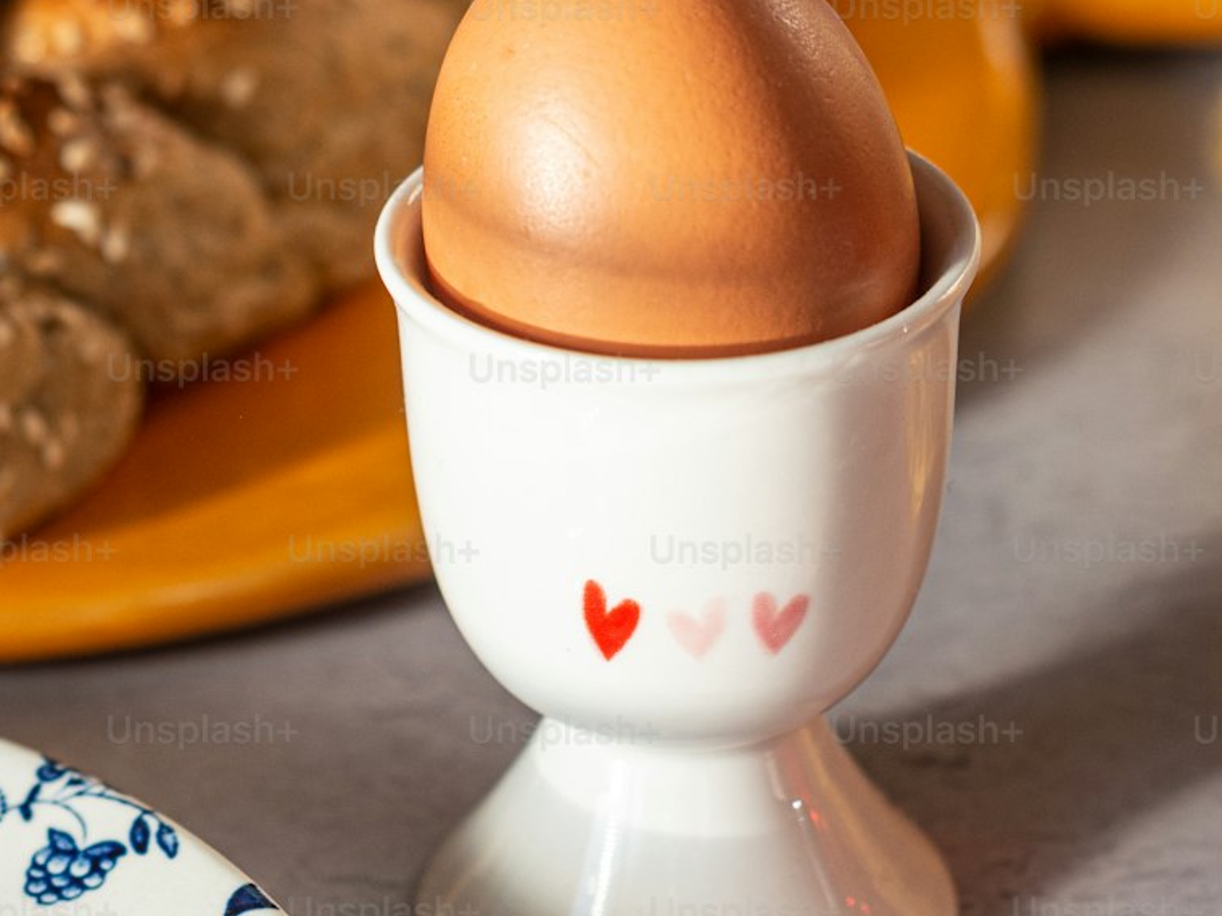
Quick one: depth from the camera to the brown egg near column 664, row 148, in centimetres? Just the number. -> 34.4
